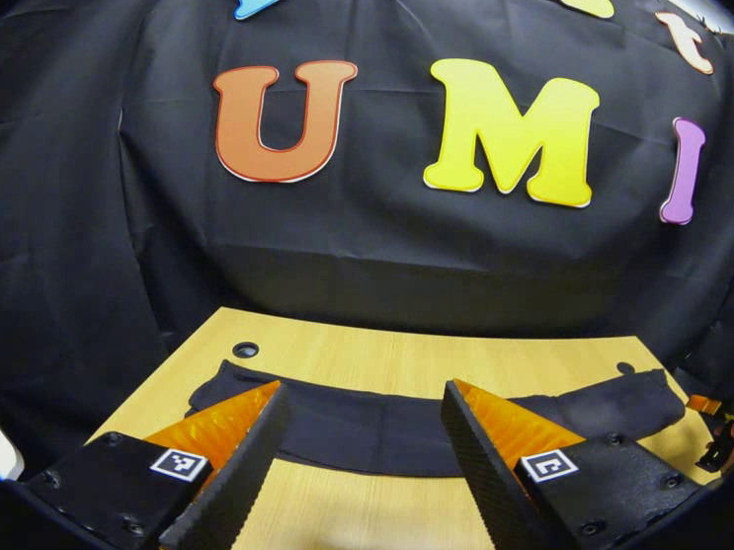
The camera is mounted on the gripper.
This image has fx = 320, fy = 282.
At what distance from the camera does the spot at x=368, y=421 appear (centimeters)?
I'd estimate 42.3 cm.
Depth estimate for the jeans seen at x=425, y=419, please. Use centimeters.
Roughly 42.9 cm from the viewpoint.
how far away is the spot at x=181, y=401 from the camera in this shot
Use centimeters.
41.2 cm.
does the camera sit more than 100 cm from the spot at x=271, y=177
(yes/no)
no
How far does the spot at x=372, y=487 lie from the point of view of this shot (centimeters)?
Depth: 31.1 cm.
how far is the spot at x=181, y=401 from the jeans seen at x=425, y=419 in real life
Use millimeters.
About 390 mm, straight-line.
